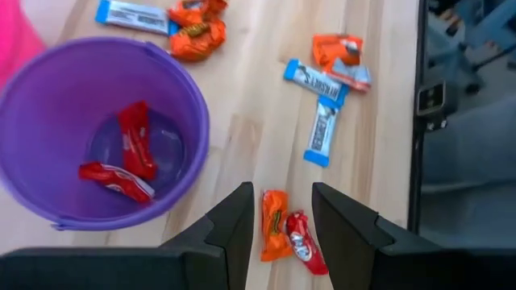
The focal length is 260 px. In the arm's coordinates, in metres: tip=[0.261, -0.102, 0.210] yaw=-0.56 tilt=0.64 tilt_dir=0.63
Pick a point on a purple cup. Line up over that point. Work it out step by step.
Purple cup: at (97, 130)
Spot straight below the gripper: (221, 204)
Error right in the picture: about -0.142 m
Error up in the picture: about 0.081 m
Picture right, in the arm's axes = (cos(yaw), sin(yaw)) = (cos(-0.56), sin(-0.56)) = (0.847, -0.531)
Picture up, in the arm's axes = (-sin(yaw), cos(yaw)) = (0.531, 0.847)
Move = error right * picture right + error up * picture up = -0.142 * (0.847, -0.531) + 0.081 * (0.531, 0.847) = (-0.077, 0.144) m
Target = tip + move = (0.261, -0.102) + (-0.077, 0.144) = (0.184, 0.042) m
Distance to move = sqrt((-0.077)^2 + 0.144^2) = 0.163 m
Lined up already (within 0.02 m)? 0.163 >= 0.02, so no
